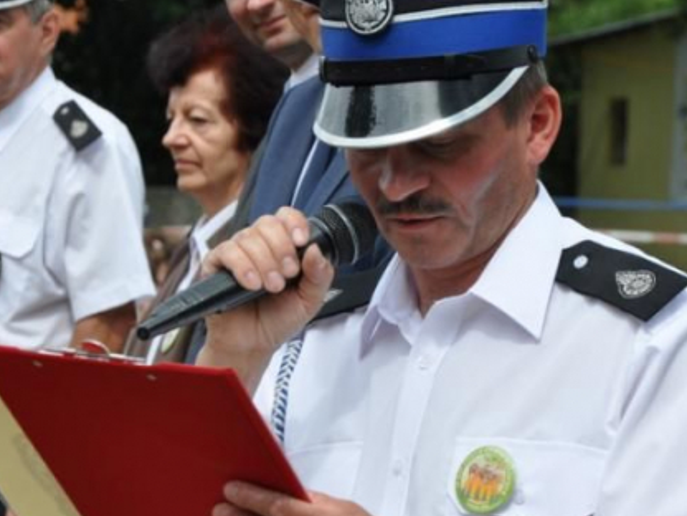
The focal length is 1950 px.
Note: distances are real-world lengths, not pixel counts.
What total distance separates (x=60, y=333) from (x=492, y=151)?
2532 mm

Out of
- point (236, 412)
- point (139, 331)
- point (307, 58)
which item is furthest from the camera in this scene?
point (307, 58)

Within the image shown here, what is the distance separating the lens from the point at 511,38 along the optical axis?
224 centimetres

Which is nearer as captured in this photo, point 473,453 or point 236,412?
point 236,412

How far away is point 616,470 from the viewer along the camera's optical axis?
213 cm

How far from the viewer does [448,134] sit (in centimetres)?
219

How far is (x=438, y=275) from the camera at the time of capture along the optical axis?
2.37 meters

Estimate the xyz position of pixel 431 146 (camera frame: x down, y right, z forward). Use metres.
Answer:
(-0.13, 0.10, 2.20)

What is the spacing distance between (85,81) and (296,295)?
1192 inches

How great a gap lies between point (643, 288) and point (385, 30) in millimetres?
416

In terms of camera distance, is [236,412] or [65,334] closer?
[236,412]

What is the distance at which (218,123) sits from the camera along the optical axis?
4.30m

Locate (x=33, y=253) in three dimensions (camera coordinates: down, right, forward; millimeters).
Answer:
(-9, -718, 4522)

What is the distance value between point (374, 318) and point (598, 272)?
12.5 inches

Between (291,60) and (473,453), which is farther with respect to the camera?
(291,60)

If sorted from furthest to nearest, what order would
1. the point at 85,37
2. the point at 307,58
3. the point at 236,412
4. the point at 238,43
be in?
the point at 85,37 → the point at 238,43 → the point at 307,58 → the point at 236,412

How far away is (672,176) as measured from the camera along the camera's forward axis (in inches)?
1272

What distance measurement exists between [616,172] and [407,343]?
107ft

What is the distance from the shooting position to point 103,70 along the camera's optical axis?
105 ft

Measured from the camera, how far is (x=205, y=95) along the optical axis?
170 inches

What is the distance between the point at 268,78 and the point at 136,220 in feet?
1.87

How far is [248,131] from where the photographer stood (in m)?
4.30

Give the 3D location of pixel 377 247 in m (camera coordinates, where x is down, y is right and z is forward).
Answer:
(-0.02, 0.05, 2.76)
